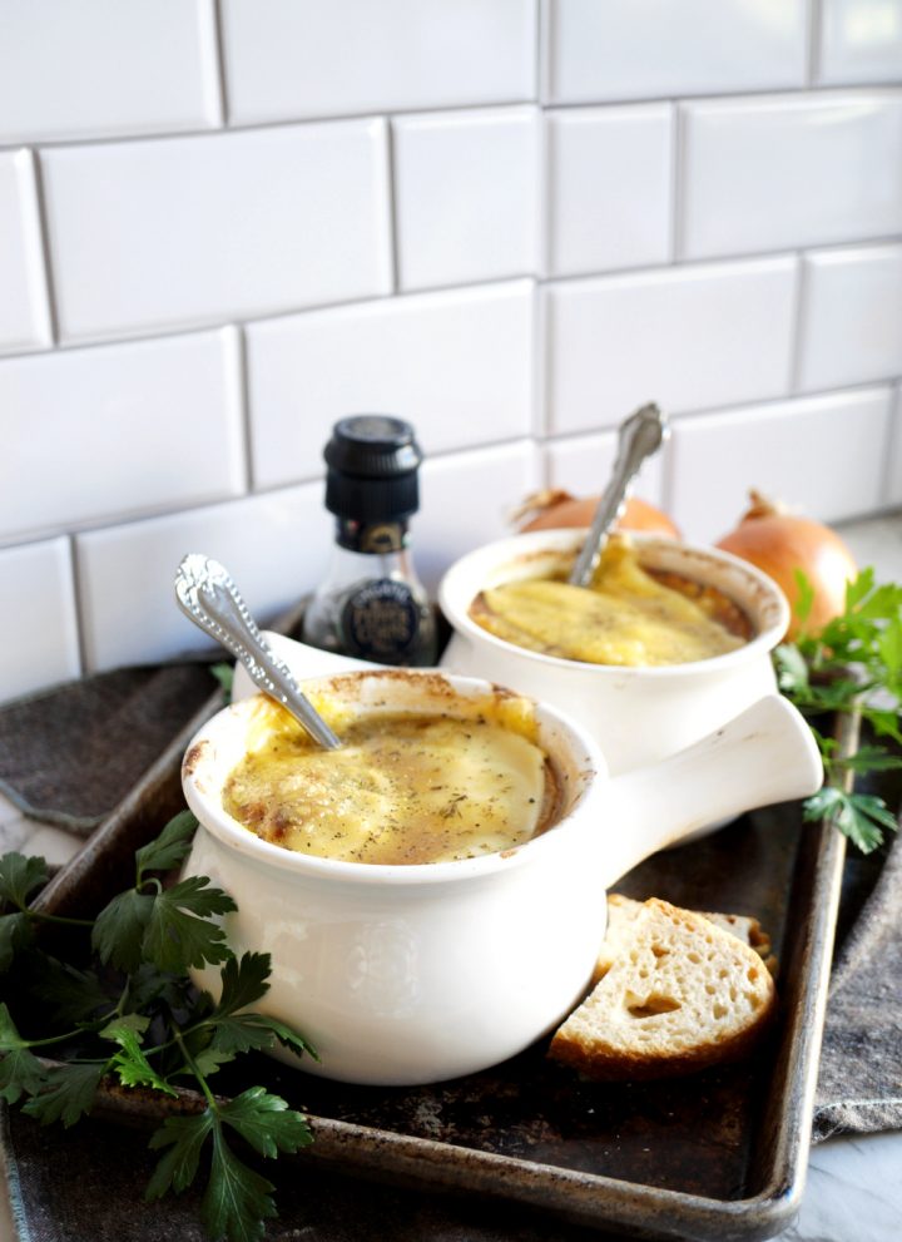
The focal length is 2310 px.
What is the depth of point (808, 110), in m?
0.967
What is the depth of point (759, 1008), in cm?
65.3
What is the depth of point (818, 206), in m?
0.993
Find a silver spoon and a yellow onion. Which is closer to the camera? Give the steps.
Silver spoon: at (243, 638), depth ≈ 69.3 cm
Yellow onion: at (584, 513), depth ≈ 88.8 cm
Compare the depths: 69.3 < 88.8
Answer: silver spoon
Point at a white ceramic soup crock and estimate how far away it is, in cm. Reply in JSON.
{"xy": [479, 911], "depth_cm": 62.3}
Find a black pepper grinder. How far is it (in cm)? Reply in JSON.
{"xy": [373, 547], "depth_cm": 82.3}
